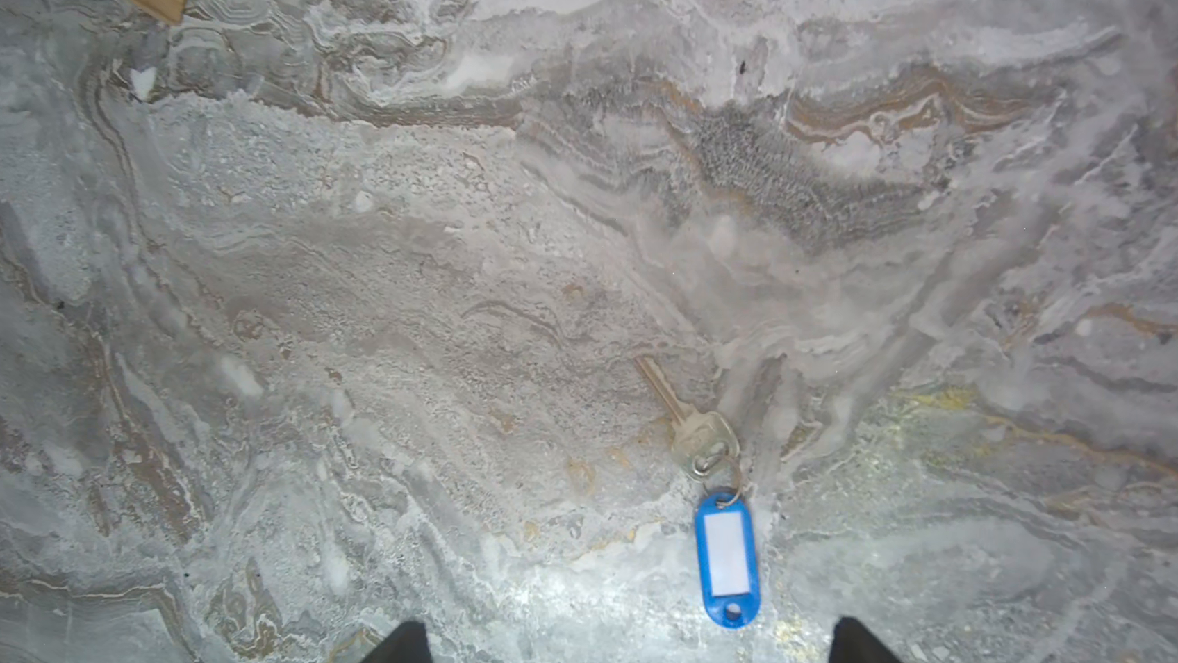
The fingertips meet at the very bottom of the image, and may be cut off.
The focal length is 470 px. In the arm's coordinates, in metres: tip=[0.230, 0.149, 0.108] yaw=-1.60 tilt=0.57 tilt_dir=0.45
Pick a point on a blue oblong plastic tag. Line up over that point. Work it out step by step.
Blue oblong plastic tag: at (724, 532)
Going straight down, the gripper lands at: (687, 521)
Gap right in the picture ≈ 0.014 m
Gap up in the picture ≈ -0.003 m
Picture right, in the arm's axes = (cos(yaw), sin(yaw)) = (cos(-1.60), sin(-1.60)) = (-0.029, -1.000)
Picture up, in the arm's axes = (-sin(yaw), cos(yaw)) = (1.000, -0.029)
Move = gap right * picture right + gap up * picture up = 0.014 * (-0.029, -1.000) + (-0.003) * (1.000, -0.029) = (-0.003, -0.014) m
New position = tip + move = (0.230, 0.149) + (-0.003, -0.014) = (0.227, 0.135) m
Distance to move = sqrt((-0.003)^2 + (-0.014)^2) = 0.014 m
Lined up already (within 0.02 m)? 0.014 < 0.02, so yes
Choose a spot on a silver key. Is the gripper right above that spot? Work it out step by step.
Silver key: at (706, 445)
Going straight down, the gripper lands at: (687, 521)
Gap right in the picture ≈ 0.007 m
Gap up in the picture ≈ 0.029 m
Picture right, in the arm's axes = (cos(yaw), sin(yaw)) = (cos(-1.60), sin(-1.60)) = (-0.029, -1.000)
Picture up, in the arm's axes = (-sin(yaw), cos(yaw)) = (1.000, -0.029)
Move = gap right * picture right + gap up * picture up = 0.007 * (-0.029, -1.000) + 0.029 * (1.000, -0.029) = (0.029, -0.008) m
New position = tip + move = (0.230, 0.149) + (0.029, -0.008) = (0.259, 0.141) m
Distance to move = sqrt(0.029^2 + (-0.008)^2) = 0.030 m
Lined up (within 0.02 m)? 0.030 >= 0.02, so no
